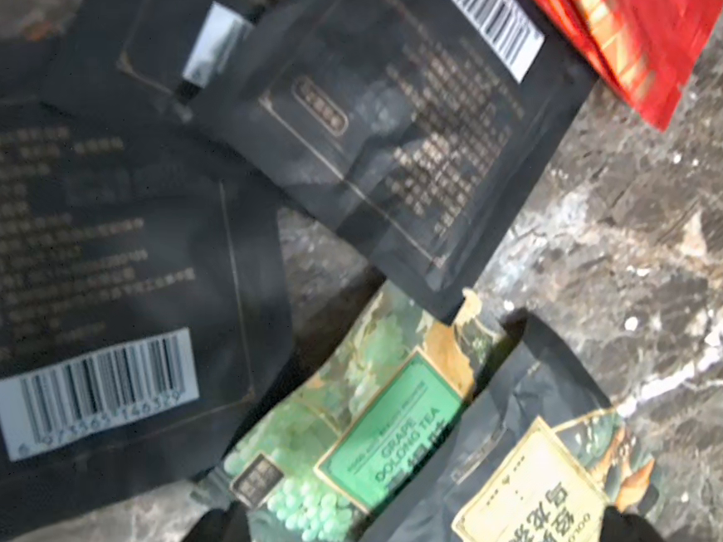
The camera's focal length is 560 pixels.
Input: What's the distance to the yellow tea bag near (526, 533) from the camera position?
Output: Roughly 16 centimeters.
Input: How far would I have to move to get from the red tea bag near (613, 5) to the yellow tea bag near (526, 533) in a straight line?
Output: Roughly 14 centimeters.
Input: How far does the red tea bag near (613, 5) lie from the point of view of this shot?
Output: Roughly 13 centimeters.
